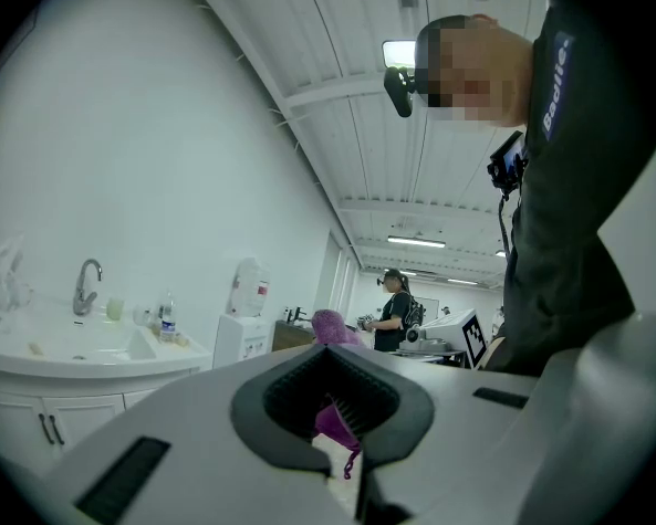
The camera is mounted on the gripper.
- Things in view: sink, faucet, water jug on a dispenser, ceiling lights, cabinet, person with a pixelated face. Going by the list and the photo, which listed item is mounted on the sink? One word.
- Faucet
- What's the length of the vector from the surface at (324,206) to the cloth @ (330,326) (centimeters)?
- ~303.1 cm
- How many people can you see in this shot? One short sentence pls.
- There are two people in view.
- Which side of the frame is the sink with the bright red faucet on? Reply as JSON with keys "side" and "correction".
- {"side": "left", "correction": "the faucet is silver, not bright red"}
- The surface at (324,206) further away than the surface at (289,137)?
- Yes
- distance camera the cloth @ (330,326)
In centimeters, please.
- ~15.9 cm
- how far behind the surface at (417,397), depth-wise, is the surface at (233,154) (centimeters)?
- ~101.8 cm
